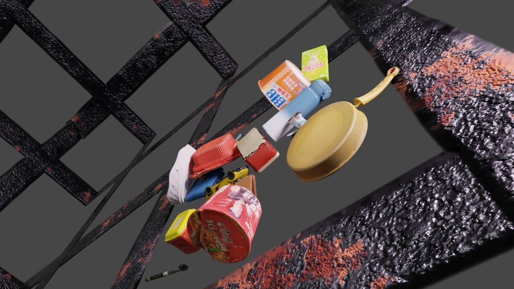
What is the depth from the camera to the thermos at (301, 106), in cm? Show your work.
Edges: (268, 134), (327, 84)
True size across the view: about 22.4 cm
Size in pixels = sqrt((327 - 268)^2 + (134 - 84)^2) = 77 px
Focal length: about 370 px
Depth = focal length * true size / size in pixels = 370 * 22.4 / 77 = 107.6 cm
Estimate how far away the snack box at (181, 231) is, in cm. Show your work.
Edges: (188, 209), (188, 254)
True size across the view: about 11.2 cm
Size in pixels = 254 - 209 = 45 px
Depth = focal length * true size / size in pixels = 370 * 11.2 / 45 = 92.1 cm
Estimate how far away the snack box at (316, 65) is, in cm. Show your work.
Edges: (324, 45), (324, 81)
True size across the view: about 12.1 cm
Size in pixels = 81 - 45 = 36 px
Depth = focal length * true size / size in pixels = 370 * 12.1 / 36 = 124.4 cm
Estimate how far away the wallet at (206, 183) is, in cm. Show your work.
Edges: (186, 201), (221, 167)
True size across the view: about 16.0 cm
Size in pixels = sqrt((221 - 186)^2 + (201 - 167)^2) = 49 px
Depth = focal length * true size / size in pixels = 370 * 16.0 / 49 = 120.8 cm
